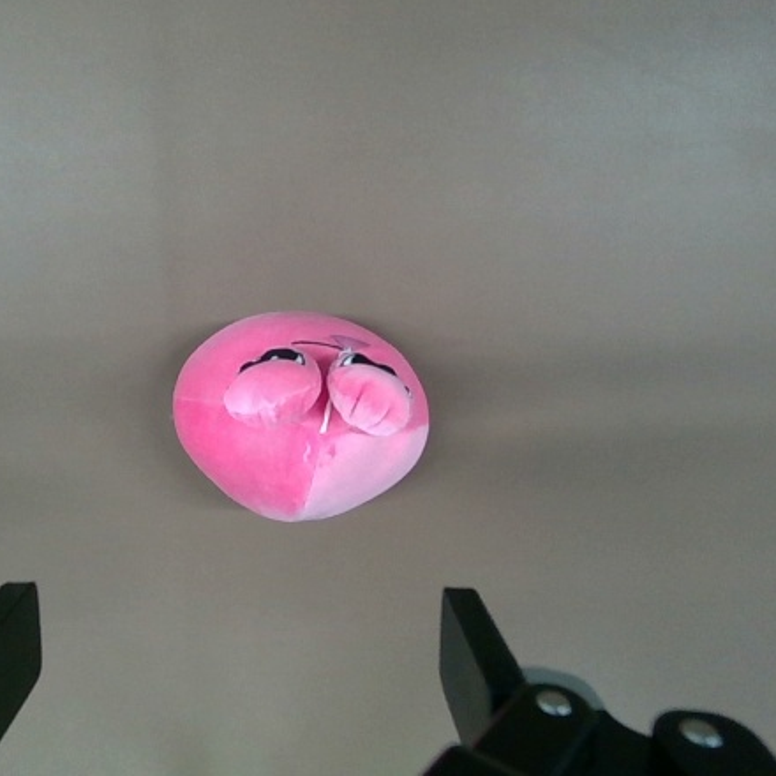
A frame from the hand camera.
What's the forward offset of the toy near column 251, row 413 from the fingertips along the tool axis? No need to be exact. -> About 23 cm
